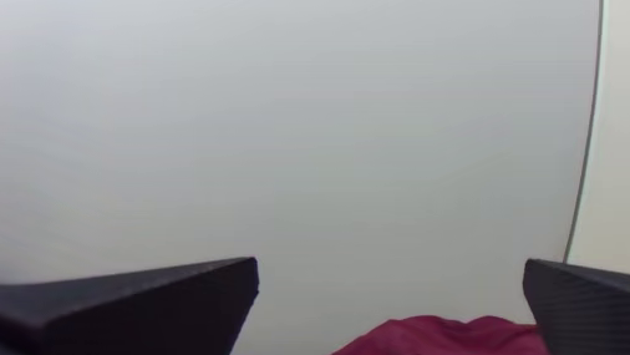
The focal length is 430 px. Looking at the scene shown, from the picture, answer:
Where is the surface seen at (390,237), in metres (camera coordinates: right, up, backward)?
(0.119, -0.096, -0.673)

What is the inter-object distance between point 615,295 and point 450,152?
646 mm

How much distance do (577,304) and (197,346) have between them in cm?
7.7

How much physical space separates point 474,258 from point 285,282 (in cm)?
32.1

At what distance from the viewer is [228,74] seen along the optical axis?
64.1cm

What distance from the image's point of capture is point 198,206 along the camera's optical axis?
64.5 cm

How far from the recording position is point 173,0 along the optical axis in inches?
24.72

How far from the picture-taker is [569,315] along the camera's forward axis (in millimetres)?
73

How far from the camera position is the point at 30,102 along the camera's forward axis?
61.1 centimetres

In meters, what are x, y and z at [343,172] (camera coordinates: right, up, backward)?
(0.043, 0.008, -0.663)

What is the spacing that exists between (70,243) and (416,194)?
58.3 cm

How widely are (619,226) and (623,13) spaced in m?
0.457

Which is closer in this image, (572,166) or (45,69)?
(45,69)

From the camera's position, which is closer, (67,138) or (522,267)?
(67,138)

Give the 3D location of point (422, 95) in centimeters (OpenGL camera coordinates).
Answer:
(17.3, 13.4, -67.0)

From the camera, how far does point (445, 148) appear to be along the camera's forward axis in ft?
2.219

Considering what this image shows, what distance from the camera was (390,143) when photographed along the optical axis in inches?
26.29

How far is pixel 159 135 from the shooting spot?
0.635 meters

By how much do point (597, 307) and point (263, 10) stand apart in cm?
66.0

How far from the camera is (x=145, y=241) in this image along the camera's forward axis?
0.638 metres

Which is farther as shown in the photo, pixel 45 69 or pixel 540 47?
pixel 540 47
